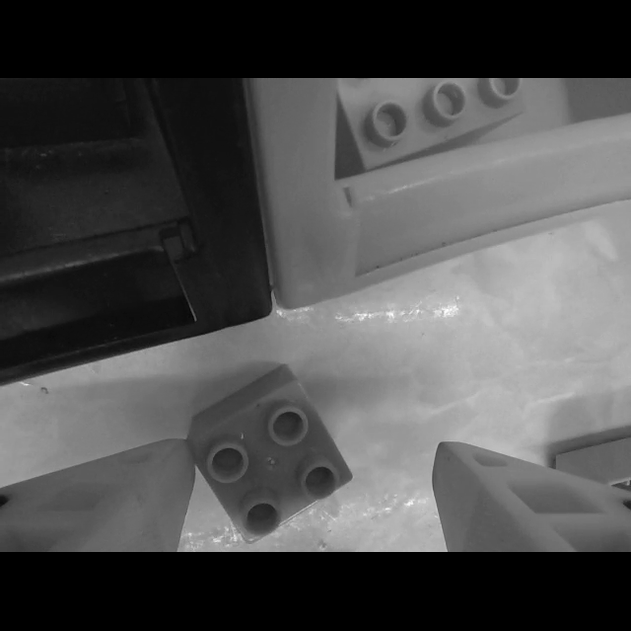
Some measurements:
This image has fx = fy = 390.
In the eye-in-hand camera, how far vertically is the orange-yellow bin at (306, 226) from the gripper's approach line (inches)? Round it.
Up: 2 in.

